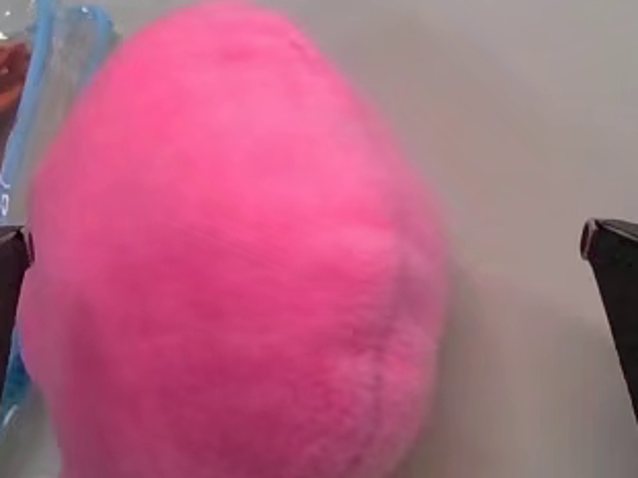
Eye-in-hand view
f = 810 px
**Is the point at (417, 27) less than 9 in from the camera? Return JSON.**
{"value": true}

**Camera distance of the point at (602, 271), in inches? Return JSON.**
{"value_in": 3.7}

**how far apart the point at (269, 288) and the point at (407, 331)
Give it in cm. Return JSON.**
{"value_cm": 1.8}

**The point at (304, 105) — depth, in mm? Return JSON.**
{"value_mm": 108}

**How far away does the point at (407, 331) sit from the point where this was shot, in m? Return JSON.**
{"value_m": 0.096}

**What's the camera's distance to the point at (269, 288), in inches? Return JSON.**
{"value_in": 3.5}

